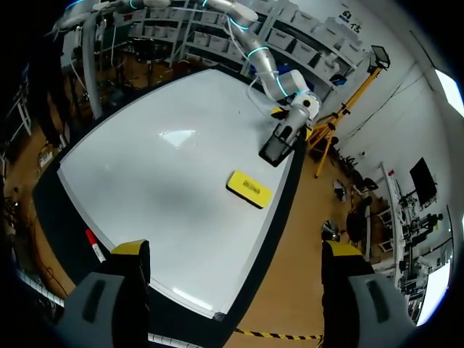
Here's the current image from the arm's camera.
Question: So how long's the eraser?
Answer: 117 mm

